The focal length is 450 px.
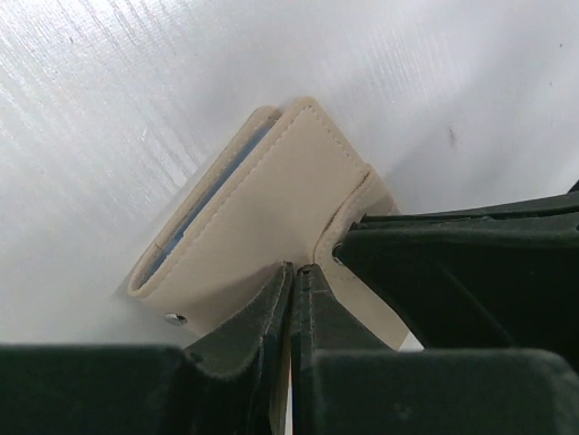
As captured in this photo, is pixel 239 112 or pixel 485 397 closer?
pixel 485 397

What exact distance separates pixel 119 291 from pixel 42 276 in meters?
0.021

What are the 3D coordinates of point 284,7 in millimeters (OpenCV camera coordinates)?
(-1, -68, 143)

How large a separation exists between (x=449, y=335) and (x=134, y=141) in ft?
0.365

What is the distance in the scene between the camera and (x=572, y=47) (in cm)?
22.9

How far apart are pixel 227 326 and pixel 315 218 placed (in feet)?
0.221

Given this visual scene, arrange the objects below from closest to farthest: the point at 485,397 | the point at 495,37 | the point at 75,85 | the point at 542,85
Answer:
the point at 485,397
the point at 75,85
the point at 495,37
the point at 542,85

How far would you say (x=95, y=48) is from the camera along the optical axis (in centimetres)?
11.9

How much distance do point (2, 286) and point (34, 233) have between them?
1.6 centimetres

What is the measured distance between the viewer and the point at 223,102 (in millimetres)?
139

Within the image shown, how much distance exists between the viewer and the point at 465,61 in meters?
0.189

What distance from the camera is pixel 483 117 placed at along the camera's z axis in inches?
7.98

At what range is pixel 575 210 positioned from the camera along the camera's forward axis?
0.369ft

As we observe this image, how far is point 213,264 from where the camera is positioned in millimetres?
136

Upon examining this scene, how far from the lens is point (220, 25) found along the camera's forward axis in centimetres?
13.4

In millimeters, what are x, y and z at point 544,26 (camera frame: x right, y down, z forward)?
(128, -96, 213)

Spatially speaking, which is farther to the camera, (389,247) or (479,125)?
(479,125)

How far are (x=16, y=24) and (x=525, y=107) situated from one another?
215 millimetres

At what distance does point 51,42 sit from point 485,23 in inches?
6.73

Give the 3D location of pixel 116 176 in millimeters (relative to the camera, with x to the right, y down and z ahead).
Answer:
(-49, -12, 128)

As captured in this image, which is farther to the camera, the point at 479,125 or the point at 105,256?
the point at 479,125

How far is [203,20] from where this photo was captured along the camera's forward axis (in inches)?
5.16

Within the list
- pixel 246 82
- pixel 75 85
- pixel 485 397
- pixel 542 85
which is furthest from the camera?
pixel 542 85
